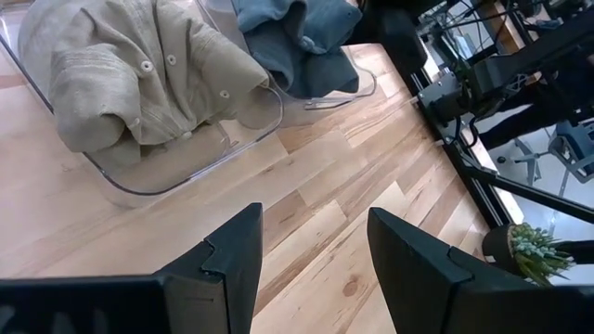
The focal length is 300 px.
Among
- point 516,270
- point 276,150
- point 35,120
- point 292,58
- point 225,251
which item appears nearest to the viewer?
point 225,251

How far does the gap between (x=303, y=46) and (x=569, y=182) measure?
13.223ft

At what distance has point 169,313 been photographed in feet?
0.125

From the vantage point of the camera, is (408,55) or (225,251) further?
(408,55)

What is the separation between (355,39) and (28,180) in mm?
379

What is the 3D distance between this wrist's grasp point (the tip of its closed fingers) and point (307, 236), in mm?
297

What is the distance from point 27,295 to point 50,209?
29.1 cm

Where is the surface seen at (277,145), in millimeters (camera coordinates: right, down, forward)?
(-30, -34, 415)

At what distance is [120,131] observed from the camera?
0.223m

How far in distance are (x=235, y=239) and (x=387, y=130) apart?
0.541 metres

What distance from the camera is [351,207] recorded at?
459 millimetres

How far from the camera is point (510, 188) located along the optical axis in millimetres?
614

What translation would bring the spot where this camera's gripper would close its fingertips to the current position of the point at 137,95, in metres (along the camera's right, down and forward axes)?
(-0.130, -0.075, 0.113)

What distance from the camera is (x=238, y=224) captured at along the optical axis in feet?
0.281

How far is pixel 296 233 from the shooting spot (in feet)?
1.278

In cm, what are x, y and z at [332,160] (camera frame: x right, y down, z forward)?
(5.2, -1.5, 46.7)

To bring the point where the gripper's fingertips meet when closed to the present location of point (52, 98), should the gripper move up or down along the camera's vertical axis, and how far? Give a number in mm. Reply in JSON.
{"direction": "up", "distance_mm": 68}

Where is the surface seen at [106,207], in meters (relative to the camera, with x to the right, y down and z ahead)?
(-0.181, 0.036, 0.281)

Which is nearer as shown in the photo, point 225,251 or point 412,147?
point 225,251

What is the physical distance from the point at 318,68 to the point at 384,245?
12.50 inches

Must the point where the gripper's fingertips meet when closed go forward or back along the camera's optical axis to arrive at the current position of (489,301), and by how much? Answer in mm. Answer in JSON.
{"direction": "back", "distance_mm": 58}

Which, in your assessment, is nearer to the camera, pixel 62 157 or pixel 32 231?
pixel 32 231

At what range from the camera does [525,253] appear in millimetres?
545

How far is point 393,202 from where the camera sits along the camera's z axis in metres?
0.520

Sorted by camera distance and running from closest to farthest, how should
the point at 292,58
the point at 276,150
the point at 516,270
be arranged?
the point at 292,58
the point at 276,150
the point at 516,270

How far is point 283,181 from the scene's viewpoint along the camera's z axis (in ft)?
1.323
